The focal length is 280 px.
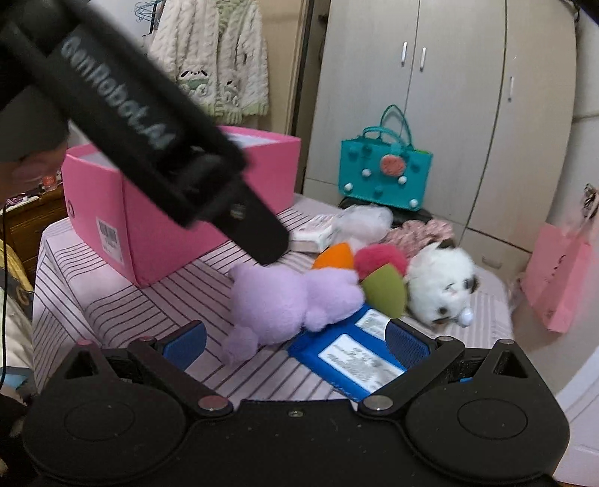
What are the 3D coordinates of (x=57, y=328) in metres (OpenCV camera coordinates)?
(-0.195, 0.055, 0.163)

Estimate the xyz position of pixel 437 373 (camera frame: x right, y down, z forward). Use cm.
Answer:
(3.9, 3.0, 6.4)

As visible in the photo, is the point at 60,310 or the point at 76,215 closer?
the point at 60,310

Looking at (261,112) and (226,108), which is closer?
(226,108)

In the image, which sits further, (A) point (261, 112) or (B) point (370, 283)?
(A) point (261, 112)

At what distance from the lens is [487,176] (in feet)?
2.55

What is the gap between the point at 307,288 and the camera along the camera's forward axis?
18.6 cm

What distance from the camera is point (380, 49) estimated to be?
0.75 m

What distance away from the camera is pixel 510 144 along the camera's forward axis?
67.2cm

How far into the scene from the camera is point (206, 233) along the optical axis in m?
0.25

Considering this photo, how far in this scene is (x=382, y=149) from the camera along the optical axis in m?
0.76

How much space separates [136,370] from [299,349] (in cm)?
13.0

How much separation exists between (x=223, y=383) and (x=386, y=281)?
0.460 feet

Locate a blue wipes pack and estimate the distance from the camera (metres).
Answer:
[347,355], 0.184 metres

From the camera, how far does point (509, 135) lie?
0.66 metres

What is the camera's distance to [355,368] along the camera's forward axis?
175 millimetres

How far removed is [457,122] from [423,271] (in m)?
0.84

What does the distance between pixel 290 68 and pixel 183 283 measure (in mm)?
1048
